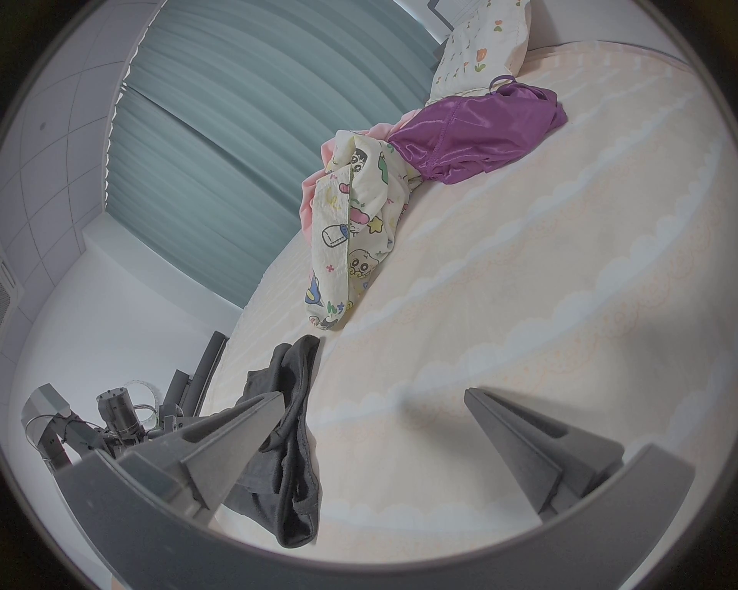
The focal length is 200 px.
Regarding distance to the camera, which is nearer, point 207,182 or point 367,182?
point 367,182

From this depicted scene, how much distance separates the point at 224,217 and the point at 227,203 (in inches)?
6.50

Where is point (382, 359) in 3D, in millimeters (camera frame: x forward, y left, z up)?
(152, -11, -51)

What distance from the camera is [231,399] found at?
0.431 m

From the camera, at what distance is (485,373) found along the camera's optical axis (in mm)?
93

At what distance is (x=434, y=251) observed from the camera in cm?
17.6

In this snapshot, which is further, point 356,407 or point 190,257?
point 190,257

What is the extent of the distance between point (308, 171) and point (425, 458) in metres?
1.682

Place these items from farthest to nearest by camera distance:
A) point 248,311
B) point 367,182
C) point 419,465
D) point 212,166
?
point 212,166, point 248,311, point 367,182, point 419,465

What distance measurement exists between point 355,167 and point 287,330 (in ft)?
0.964

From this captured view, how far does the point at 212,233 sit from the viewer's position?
166.9 cm

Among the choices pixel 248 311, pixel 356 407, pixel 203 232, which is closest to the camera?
pixel 356 407

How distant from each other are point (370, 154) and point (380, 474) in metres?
0.291

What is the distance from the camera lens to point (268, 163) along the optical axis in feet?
4.154

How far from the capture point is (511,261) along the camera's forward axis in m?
0.114

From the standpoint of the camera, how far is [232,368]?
0.608m

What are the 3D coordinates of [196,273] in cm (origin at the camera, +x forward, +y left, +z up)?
(198.8, 214.1, 26.3)

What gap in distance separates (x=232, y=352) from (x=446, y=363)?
95.3 centimetres

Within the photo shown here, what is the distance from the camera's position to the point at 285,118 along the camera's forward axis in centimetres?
104.2

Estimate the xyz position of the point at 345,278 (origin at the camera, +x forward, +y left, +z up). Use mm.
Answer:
(201, 24, 17)

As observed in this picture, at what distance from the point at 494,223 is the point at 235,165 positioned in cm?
189.0

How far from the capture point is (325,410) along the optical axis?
166 mm

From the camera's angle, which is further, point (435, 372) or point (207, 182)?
point (207, 182)
